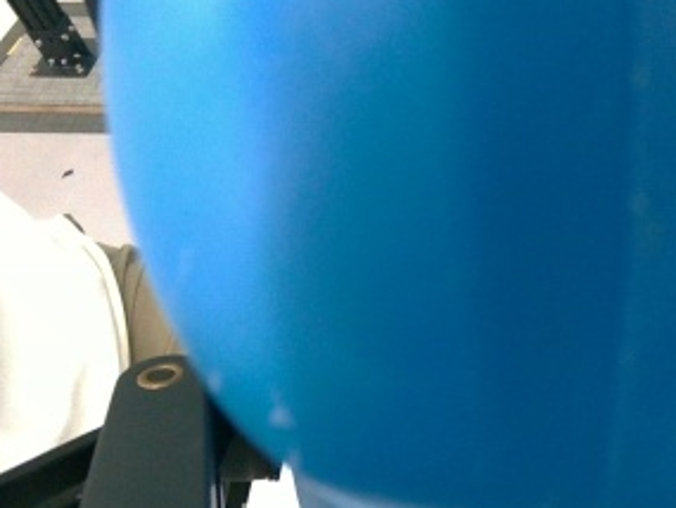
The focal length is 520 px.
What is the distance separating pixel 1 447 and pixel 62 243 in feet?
0.522

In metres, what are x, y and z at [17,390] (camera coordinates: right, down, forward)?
(-0.196, 0.084, 0.333)

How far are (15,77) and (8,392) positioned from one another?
5.224 ft

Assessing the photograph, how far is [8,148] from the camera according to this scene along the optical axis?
4.711ft

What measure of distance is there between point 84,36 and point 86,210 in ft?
2.329

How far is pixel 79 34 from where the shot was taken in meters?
1.674

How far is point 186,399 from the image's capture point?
0.267ft

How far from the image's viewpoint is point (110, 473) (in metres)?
0.066

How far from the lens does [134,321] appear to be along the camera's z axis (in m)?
0.434

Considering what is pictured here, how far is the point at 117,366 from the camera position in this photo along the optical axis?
0.397m

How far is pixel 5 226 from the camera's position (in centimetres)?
38.2

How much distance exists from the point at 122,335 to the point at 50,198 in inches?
41.76

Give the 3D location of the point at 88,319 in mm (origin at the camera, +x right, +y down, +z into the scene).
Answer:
(-181, 48, 392)

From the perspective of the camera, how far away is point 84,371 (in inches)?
14.80

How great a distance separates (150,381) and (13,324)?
0.320m

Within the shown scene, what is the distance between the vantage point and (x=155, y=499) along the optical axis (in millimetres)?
62

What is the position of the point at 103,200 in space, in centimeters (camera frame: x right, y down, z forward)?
(-56.3, -12.9, 129.0)
